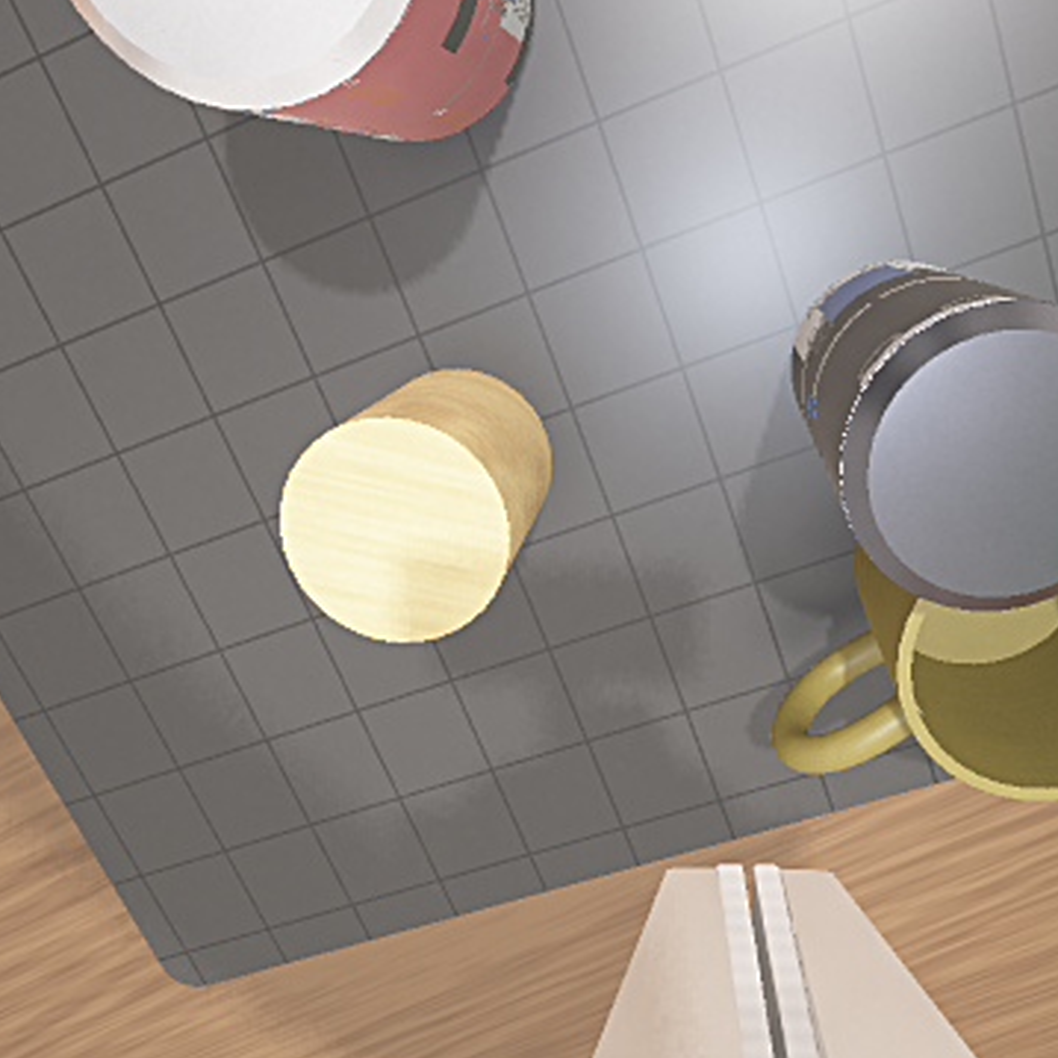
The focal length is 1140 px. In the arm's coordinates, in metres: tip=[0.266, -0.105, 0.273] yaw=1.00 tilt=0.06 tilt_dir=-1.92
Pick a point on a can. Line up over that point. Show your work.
Can: pixel (976, 431)
Going straight down, the gripper lands at: (718, 405)
Error right in the image ≈ 0.041 m
Error up in the image ≈ 0.019 m, ignoring height (the point only appears below the landing spot because of the viewpoint)
Image right, in the arm's axes = (cos(yaw), sin(yaw)) = (cos(1.00), sin(1.00)) = (0.540, 0.841)
Image up, in the arm's axes = (-sin(yaw), cos(yaw)) = (-0.841, 0.540)
Move = error right × image right + error up × image up = 0.041 × (0.540, 0.841) + 0.019 × (-0.841, 0.540) = (0.006, 0.045) m
New position = tip + move = (0.266, -0.105) + (0.006, 0.045) = (0.272, -0.060) m
Length of the move = √(0.006² + 0.045²) = 0.045 m
Already lined up (within 0.02 m)? 0.045 ≥ 0.02, so no
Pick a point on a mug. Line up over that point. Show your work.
Mug: pixel (1024, 679)
Going straight down, the gripper lands at: (718, 405)
Error right in the image ≈ 0.089 m
Error up in the image ≈ -0.072 m
Image right, in the arm's axes = (cos(yaw), sin(yaw)) = (cos(1.00), sin(1.00)) = (0.540, 0.841)
Image up, in the arm's axes = (-sin(yaw), cos(yaw)) = (-0.841, 0.540)
Move = error right × image right + error up × image up = 0.089 × (0.540, 0.841) + (-0.072) × (-0.841, 0.540) = (0.109, 0.036) m
New position = tip + move = (0.266, -0.105) + (0.109, 0.036) = (0.375, -0.069) m
Length of the move = √(0.109² + 0.036²) = 0.115 m
Already lined up (within 0.02 m)? 0.115 ≥ 0.02, so no
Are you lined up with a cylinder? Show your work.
Cylinder: pixel (417, 505)
Going straight down, the gripper lands at: (718, 405)
Error right in the image ≈ -0.068 m
Error up in the image ≈ -0.010 m
Image right, in the arm's axes = (cos(yaw), sin(yaw)) = (cos(1.00), sin(1.00)) = (0.540, 0.841)
Image up, in the arm's axes = (-sin(yaw), cos(yaw)) = (-0.841, 0.540)
Move = error right × image right + error up × image up = -0.068 × (0.540, 0.841) + (-0.010) × (-0.841, 0.540) = (-0.028, -0.063) m
New position = tip + move = (0.266, -0.105) + (-0.028, -0.063) = (0.238, -0.168) m
Length of the move = √((-0.028)² + (-0.063)²) = 0.069 m
Lined up (within 0.02 m)? 0.069 ≥ 0.02, so no
